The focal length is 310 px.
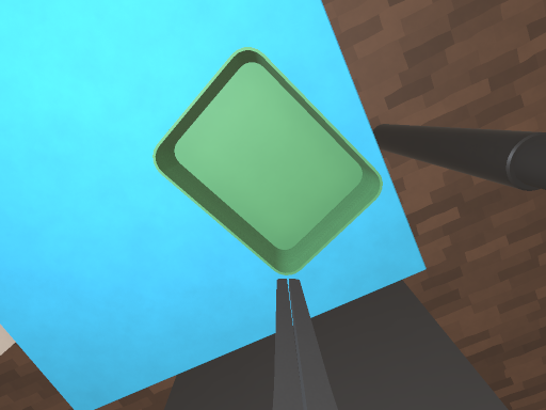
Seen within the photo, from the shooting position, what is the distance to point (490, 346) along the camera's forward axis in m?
1.358

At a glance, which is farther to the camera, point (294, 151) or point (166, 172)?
point (294, 151)

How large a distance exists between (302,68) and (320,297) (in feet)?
1.248

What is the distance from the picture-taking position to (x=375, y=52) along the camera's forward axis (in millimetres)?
1032

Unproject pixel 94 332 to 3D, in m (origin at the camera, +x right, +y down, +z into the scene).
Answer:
(-0.330, 0.235, 0.568)

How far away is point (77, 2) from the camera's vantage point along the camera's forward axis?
423 millimetres

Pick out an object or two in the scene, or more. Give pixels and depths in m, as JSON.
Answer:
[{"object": "bin", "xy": [267, 163], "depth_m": 0.482}]

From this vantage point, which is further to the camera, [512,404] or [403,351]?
[512,404]

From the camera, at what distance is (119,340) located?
1.878ft

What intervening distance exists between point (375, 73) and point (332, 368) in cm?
92.1

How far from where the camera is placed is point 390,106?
1079mm

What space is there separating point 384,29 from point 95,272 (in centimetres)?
108.2

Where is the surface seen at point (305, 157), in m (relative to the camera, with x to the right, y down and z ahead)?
(0.051, -0.074, 0.480)

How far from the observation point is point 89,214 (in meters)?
0.505

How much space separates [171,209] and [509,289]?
1.433 m

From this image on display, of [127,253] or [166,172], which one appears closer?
[166,172]

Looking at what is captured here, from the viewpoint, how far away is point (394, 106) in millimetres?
1079

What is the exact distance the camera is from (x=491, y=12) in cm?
100.2
